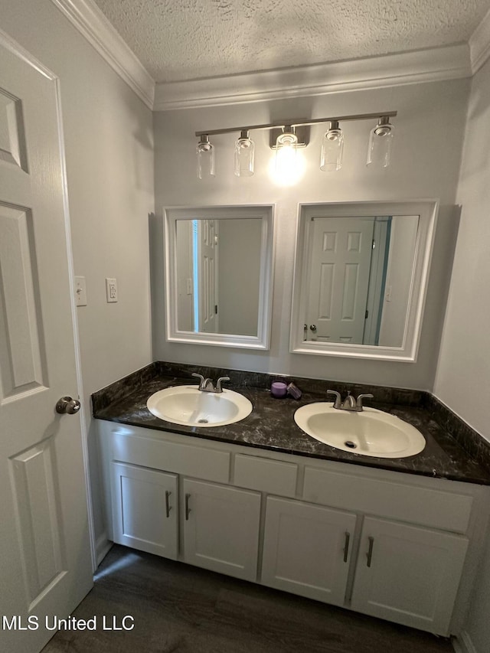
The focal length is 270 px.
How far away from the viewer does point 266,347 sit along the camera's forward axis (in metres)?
1.55

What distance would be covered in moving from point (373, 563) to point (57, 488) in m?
1.24

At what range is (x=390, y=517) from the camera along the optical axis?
1.01 m

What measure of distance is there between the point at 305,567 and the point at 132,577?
0.81 meters

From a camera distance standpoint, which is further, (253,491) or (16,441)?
(253,491)

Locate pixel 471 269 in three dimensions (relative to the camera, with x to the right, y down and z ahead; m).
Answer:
(0.94, -0.24, 1.13)

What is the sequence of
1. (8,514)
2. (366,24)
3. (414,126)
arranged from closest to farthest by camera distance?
1. (8,514)
2. (366,24)
3. (414,126)

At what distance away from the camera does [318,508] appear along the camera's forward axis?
3.52 ft

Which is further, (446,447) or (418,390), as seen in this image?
(418,390)

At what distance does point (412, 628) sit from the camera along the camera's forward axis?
113 cm

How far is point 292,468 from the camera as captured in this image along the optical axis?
107 centimetres

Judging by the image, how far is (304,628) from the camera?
112 centimetres

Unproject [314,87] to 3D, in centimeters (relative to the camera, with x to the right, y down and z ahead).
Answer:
(33, -113, 129)

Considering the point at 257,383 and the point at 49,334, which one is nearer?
the point at 49,334

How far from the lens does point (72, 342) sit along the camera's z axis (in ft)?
3.44

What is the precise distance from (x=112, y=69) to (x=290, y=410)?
1738mm

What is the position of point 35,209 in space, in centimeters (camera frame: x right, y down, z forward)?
(-66, -37, 86)

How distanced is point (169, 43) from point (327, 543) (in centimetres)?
216

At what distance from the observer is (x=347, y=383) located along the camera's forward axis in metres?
1.48

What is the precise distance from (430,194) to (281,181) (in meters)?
0.70

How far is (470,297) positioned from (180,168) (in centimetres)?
154

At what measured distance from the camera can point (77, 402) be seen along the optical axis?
1.04 metres

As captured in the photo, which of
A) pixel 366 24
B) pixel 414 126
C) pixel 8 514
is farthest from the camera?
pixel 414 126
